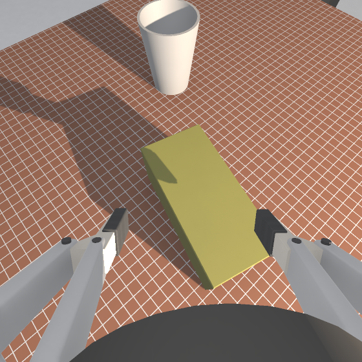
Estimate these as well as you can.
The cup at column 169, row 48 sits 27.0 centimeters from the camera.
Depth-wise, the surface at column 69, row 0 exceeds the surface at column 229, row 24 by 163.1 centimeters.
The box at column 204, row 205 and the surface at column 229, row 24 are 37.6 centimeters apart.
Along the camera's viewing axis, the box at column 204, row 205 is 20.3 centimeters out.
From the look of it, the surface at column 77, row 110 is 33.4 centimeters from the camera.
The estimated depth of the surface at column 306, row 116 from the camera is 33.0 centimeters.
